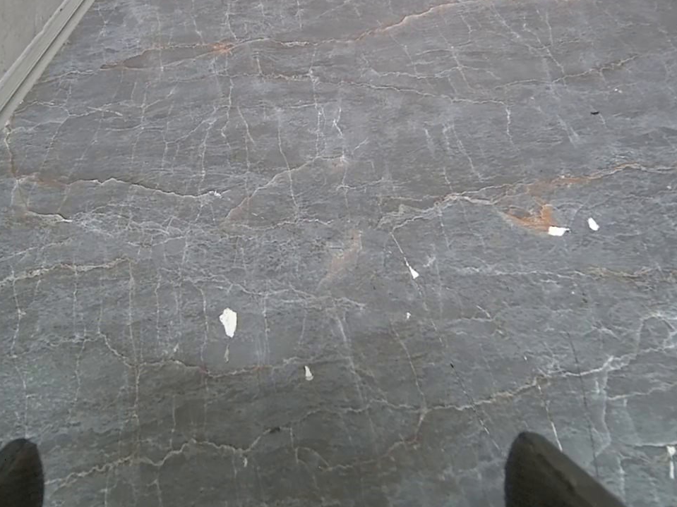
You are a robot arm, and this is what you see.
Seen from the camera, the point at (336, 418) lies at a depth of 6 inches.
In this image, the depth of the point at (556, 178) is roughly 8 inches.
Along the camera's viewing axis, the point at (607, 52) is 10 inches out.
Of the point at (457, 156) and the point at (325, 10), the camera is farther from the point at (325, 10).
The Euclidean distance from the point at (447, 178) to the point at (336, 418) measures 4 inches.
Along the camera's viewing axis, the point at (447, 178) is 8 inches out.
The z-distance from the camera to the point at (105, 223) is 8 inches.
